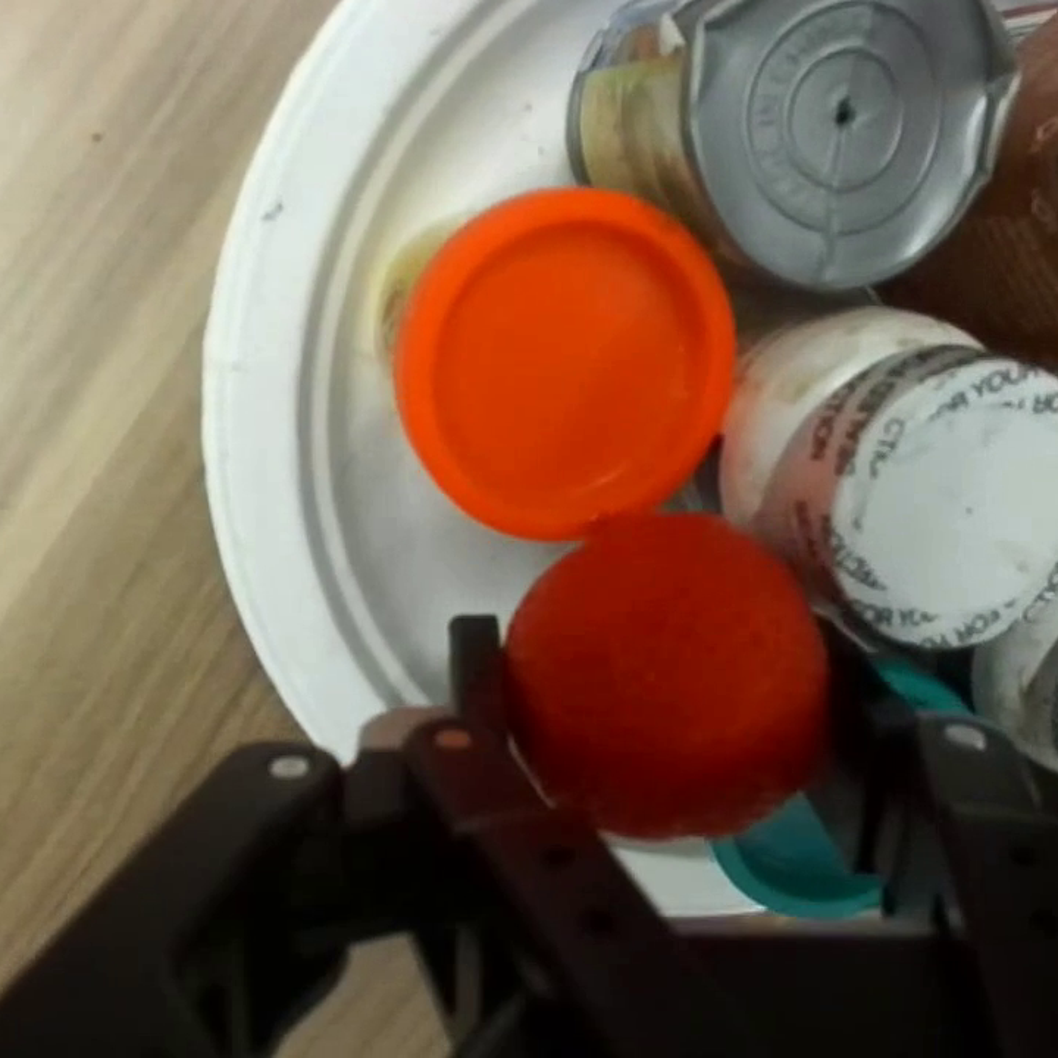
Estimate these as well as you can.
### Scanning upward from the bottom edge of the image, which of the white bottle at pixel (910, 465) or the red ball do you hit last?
the white bottle

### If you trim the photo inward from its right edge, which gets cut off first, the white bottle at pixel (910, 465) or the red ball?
the white bottle

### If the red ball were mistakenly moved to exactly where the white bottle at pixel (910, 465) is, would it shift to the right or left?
right

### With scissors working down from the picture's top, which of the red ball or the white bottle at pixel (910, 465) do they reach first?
the white bottle

